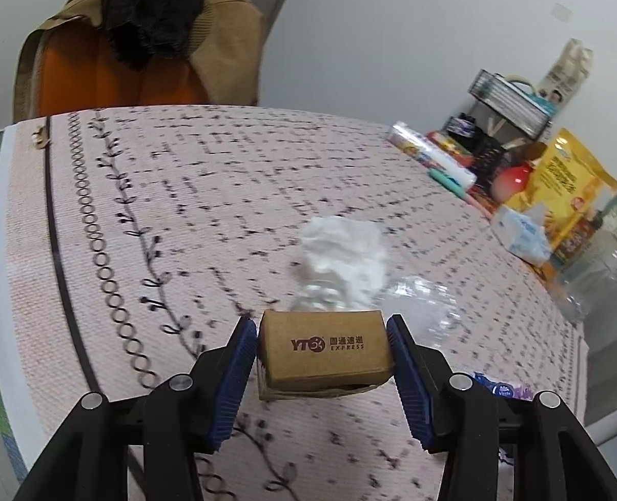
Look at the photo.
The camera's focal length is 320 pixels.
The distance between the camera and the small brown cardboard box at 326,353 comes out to 102 millimetres.
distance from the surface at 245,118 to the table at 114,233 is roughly 278 millimetres
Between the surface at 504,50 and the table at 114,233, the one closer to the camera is the table at 114,233.
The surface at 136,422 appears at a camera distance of 64 millimetres.
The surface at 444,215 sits 468 millimetres from the camera.
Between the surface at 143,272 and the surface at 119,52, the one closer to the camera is the surface at 143,272.
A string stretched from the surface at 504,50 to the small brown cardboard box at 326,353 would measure 1185 millimetres.
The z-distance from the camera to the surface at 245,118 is 408 millimetres.
